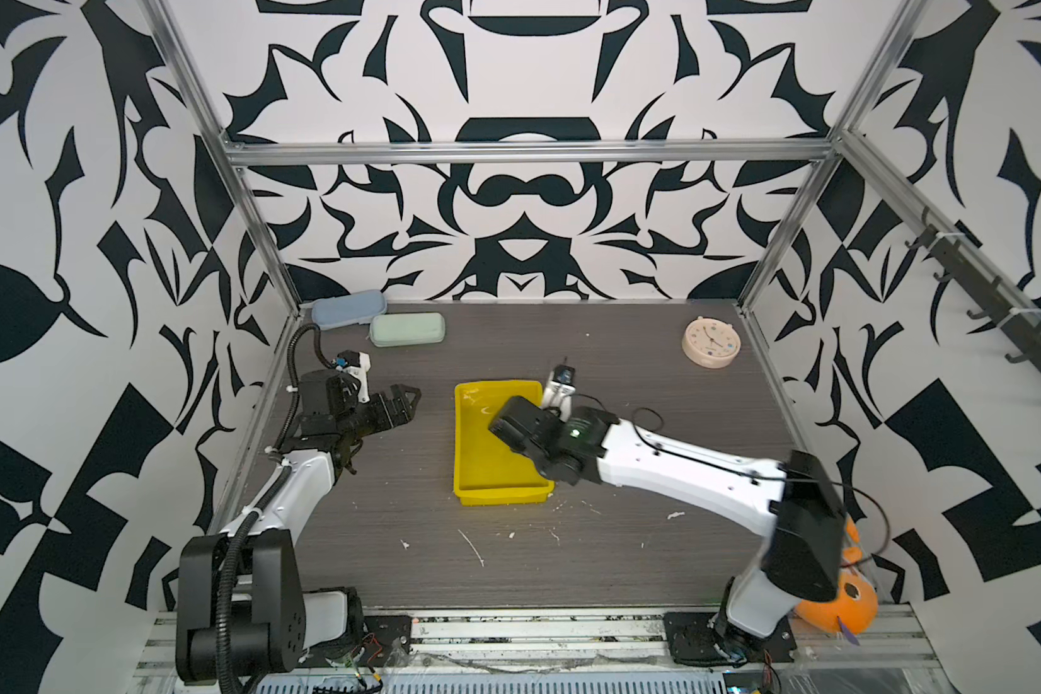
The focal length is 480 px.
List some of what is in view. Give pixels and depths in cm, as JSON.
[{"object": "pink round alarm clock", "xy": [710, 343], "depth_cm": 112.2}, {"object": "green glasses case", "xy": [386, 331], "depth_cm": 114.5}, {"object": "blue glasses case", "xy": [359, 307], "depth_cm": 118.3}]
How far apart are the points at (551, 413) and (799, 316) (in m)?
0.78
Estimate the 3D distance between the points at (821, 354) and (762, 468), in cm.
67.7
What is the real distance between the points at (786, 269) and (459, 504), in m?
0.93
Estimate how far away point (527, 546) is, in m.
0.86
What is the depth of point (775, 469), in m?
0.47
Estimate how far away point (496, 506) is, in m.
0.90
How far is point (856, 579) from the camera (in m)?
0.74
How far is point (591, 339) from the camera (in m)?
1.16
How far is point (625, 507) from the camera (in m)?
0.90
